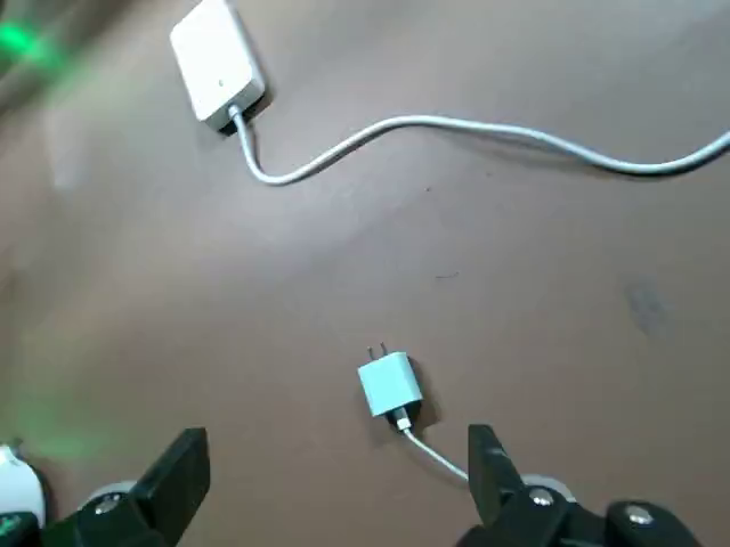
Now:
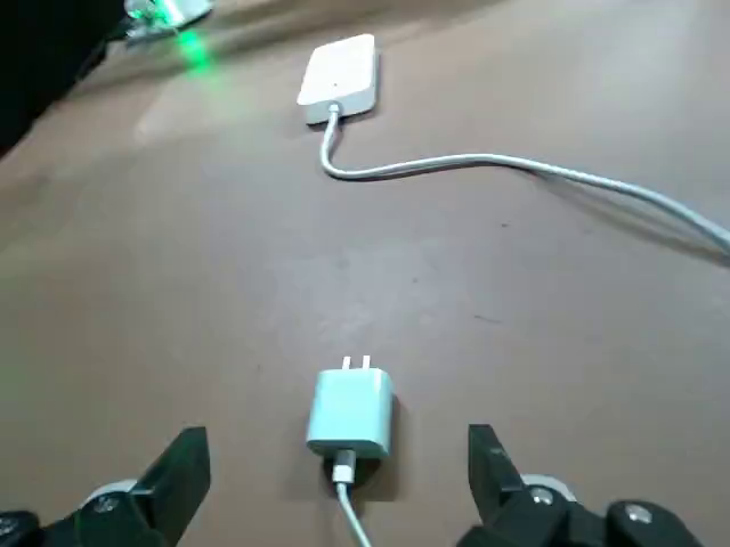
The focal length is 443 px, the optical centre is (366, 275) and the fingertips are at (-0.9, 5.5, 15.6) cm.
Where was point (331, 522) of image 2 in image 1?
[408, 451]
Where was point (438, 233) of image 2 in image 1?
[383, 213]
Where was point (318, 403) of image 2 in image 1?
[368, 390]
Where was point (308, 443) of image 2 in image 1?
[374, 417]
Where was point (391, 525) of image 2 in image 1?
[444, 437]
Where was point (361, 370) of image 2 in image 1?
[385, 358]
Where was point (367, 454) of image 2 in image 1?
[411, 404]
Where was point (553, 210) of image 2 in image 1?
[460, 160]
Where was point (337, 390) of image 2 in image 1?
[375, 377]
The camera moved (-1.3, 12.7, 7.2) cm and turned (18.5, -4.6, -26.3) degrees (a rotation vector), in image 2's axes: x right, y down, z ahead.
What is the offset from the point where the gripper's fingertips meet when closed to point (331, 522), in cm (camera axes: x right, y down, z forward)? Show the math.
In image 1: (408, 451)
Lens distortion: small
Corrected for the turn = (408, 451) rotated by (-18.5, 4.6, 26.3) degrees = (318, 654)
Shift in y = 654 - 522 = 132 px
Pixels from centre = 654 - 275 = 379 px
Depth = (focal length * move down - pixels from centre * move ahead) / shift = (443 * 12.7 - 379 * 7.2) / 132 = (5626.1 - 2728.8) / 132 = 2897.3 / 132 = 21.9 cm
Right of the camera = (x - centre x) * depth / focal length = (331 - 366) * 21.9 / 443 = -1.7 cm
Down from the camera = (y - centre y) * depth / focal length = (522 - 275) * 21.9 / 443 = 12.2 cm
Offset = (right, down, depth) - fingertips = (-1.7, 12.2, 21.9) - (-0.9, 5.5, 15.6) = (-0.8, 6.7, 6.3) cm
Between the fingers? no
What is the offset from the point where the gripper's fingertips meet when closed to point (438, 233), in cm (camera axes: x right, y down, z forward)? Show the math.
In image 1: (383, 213)
Lens distortion: small
Corrected for the turn = (383, 213) rotated by (-18.5, 4.6, 26.3) degrees = (412, 375)
Shift in y = 375 - 233 = 142 px
Pixels from centre = 375 - 275 = 100 px
Depth = (focal length * move down - pixels from centre * move ahead) / shift = (443 * 12.7 - 100 * 7.2) / 142 = (5626.1 - 720) / 142 = 4906.1 / 142 = 34.6 cm
Right of the camera = (x - centre x) * depth / focal length = (438 - 366) * 34.6 / 443 = 5.6 cm
Down from the camera = (y - centre y) * depth / focal length = (233 - 275) * 34.6 / 443 = -3.3 cm
Offset = (right, down, depth) - fingertips = (5.6, -3.3, 34.6) - (-0.9, 5.5, 15.6) = (6.5, -8.8, 19.0) cm
Between the fingers? no
